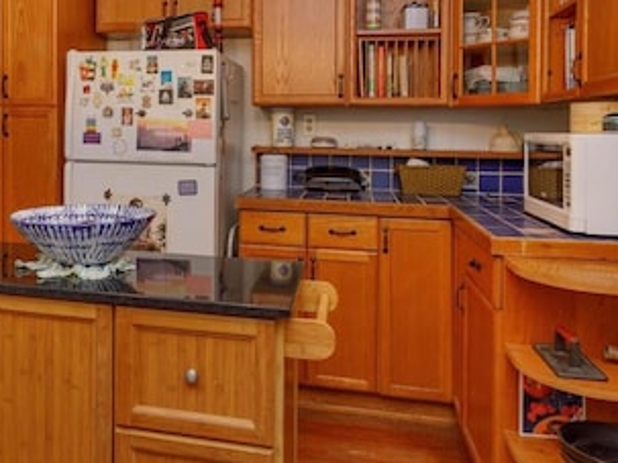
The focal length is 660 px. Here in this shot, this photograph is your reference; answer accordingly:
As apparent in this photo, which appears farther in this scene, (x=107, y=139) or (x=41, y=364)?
(x=107, y=139)

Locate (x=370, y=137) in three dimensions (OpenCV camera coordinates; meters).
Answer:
(0.31, -0.52, 3.69)

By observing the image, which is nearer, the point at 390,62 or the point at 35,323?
the point at 35,323

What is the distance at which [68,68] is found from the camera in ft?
9.97

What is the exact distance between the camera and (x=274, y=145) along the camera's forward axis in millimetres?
3584

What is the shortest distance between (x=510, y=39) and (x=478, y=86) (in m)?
0.28

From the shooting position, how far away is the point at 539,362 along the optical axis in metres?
2.14

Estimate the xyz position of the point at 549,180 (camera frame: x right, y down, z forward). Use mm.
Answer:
(838, -197, 2585)

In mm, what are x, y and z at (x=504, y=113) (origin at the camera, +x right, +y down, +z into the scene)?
(976, -622, 3612)

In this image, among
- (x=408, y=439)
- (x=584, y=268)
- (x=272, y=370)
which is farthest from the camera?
(x=408, y=439)

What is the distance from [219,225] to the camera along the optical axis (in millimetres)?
3101

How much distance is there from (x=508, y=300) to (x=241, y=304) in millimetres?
1132

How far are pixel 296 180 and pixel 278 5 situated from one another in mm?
947

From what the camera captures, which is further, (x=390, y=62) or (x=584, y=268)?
(x=390, y=62)

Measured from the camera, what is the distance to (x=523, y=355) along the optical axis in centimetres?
218

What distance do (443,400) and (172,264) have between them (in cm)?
187

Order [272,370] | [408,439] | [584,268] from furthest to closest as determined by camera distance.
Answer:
[408,439] > [584,268] > [272,370]

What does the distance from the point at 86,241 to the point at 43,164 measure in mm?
1895

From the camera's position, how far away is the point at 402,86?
3404 mm

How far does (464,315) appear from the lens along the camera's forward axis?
288 cm

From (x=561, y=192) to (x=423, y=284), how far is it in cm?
86

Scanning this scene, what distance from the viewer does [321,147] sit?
3.56 meters

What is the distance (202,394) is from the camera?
4.78 ft
